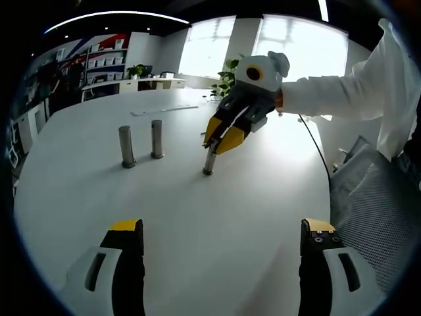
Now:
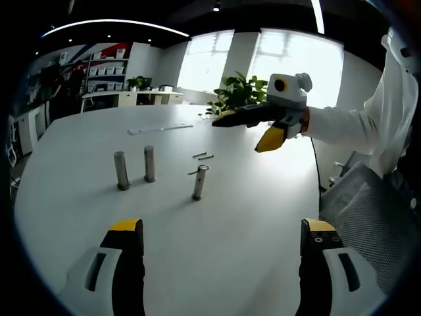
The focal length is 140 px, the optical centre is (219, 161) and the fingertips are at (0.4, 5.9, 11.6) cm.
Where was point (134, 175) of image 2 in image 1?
[140, 153]
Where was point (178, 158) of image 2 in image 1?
[186, 136]
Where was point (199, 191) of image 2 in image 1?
[211, 165]
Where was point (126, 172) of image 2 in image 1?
[131, 149]
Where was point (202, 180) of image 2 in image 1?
[215, 153]
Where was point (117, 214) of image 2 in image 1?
[122, 194]
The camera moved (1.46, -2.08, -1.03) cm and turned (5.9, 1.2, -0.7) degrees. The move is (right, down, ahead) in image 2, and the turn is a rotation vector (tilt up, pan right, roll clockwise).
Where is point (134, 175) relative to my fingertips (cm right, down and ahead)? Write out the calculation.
In image 1: (140, 153)
Lens distortion: too large to triangulate
Depth by eye ≈ 23.9 cm
Right of the camera ≈ -16.7 cm
Down from the camera ≈ 2.8 cm
Offset = (right, down, depth) − fingertips = (-16.7, 2.8, 23.9) − (0.4, 5.9, 11.6) = (-17.1, -3.1, 12.3) cm
Between the fingers? no
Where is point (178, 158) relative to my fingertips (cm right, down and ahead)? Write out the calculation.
In image 1: (186, 136)
Lens distortion: small
Without the rotation = (186, 136) rotated by (-5.9, -1.2, 0.7) degrees = (184, 150)
Shift in y = 150 − 158 = -8 px, too small to triangulate
Depth by eye ≈ 33.6 cm
Right of the camera ≈ -10.0 cm
Down from the camera ≈ -0.5 cm
Offset = (right, down, depth) − fingertips = (-10.0, -0.5, 33.6) − (0.4, 5.9, 11.6) = (-10.4, -6.4, 22.0) cm
Between the fingers? no
